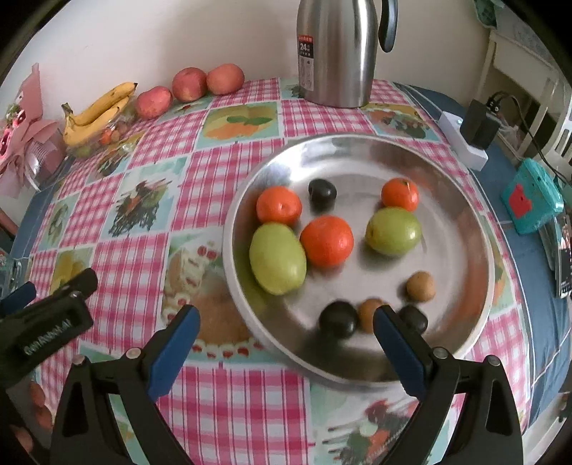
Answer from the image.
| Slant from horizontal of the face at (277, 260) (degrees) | 15° |
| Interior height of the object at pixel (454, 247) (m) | 0.03 m |
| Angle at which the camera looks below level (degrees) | 60° |
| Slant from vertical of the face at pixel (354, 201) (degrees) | 89° |
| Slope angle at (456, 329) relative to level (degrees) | 63° |
